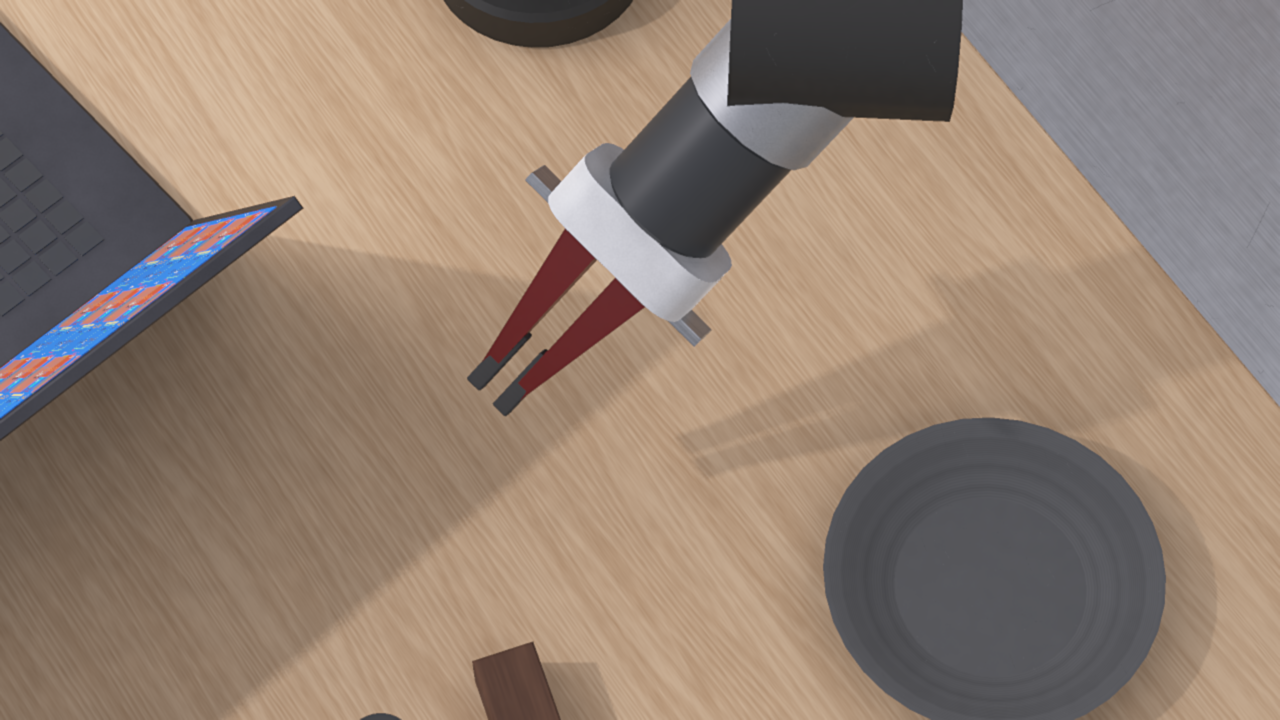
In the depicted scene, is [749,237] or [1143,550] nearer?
[1143,550]

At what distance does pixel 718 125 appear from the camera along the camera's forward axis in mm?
1452

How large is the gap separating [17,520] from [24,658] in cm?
8.2

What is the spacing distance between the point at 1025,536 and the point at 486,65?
42.9cm

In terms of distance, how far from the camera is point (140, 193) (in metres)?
1.727

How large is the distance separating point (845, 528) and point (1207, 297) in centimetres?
109.4

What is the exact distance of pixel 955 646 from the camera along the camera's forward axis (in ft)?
5.283

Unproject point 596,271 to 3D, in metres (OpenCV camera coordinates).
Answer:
(-0.025, -0.051, 1.718)

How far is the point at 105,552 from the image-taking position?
5.381 feet

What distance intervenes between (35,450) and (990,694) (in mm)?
543

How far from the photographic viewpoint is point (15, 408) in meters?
1.467

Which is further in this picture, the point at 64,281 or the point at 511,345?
the point at 64,281

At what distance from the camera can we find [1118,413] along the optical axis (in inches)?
66.01

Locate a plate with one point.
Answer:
[994, 573]

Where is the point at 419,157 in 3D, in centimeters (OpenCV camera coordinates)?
(-12.9, -11.8, 175.2)

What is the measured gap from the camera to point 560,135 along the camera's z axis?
5.768ft

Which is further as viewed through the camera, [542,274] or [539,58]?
[539,58]

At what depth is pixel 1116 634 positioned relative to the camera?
5.258ft
